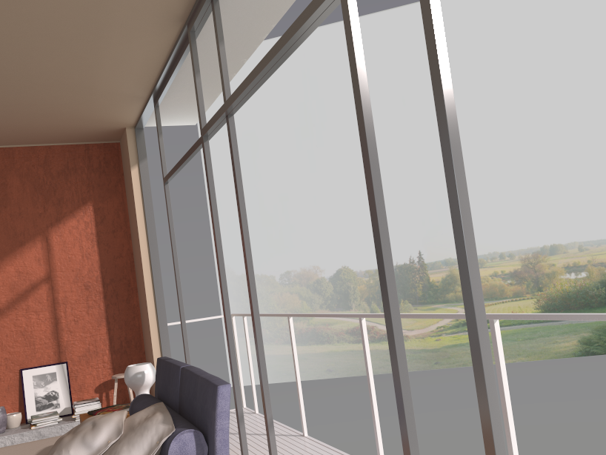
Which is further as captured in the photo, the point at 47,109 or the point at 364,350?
the point at 47,109

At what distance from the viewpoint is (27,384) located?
6.73 m

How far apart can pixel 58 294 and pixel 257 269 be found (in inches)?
693

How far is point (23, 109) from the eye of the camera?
584 cm

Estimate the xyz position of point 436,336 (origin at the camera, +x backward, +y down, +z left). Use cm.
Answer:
(-2245, 373, -460)

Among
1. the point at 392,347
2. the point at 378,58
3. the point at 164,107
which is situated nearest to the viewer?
the point at 392,347

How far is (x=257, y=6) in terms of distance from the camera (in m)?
4.34

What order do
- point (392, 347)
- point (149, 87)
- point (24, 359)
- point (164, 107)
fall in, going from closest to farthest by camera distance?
point (392, 347) < point (149, 87) < point (164, 107) < point (24, 359)

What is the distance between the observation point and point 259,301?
24.5 meters

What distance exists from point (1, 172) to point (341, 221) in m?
17.3

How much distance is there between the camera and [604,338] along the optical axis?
20.8 m

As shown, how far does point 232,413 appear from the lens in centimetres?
678

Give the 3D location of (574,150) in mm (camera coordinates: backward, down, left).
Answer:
(-21302, -2488, -8815)

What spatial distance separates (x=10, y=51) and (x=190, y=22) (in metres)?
1.29

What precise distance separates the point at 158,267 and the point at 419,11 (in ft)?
61.9

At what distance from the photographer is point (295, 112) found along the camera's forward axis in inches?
956

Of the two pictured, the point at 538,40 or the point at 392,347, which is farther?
the point at 538,40

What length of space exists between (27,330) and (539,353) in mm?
18313

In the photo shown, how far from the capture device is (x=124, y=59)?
4.97m

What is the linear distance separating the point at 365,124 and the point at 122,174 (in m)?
5.58

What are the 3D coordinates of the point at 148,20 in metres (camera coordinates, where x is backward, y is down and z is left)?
(-4.34, -1.35, 1.01)

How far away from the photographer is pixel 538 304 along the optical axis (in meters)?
21.5

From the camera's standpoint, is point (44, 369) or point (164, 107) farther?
point (44, 369)
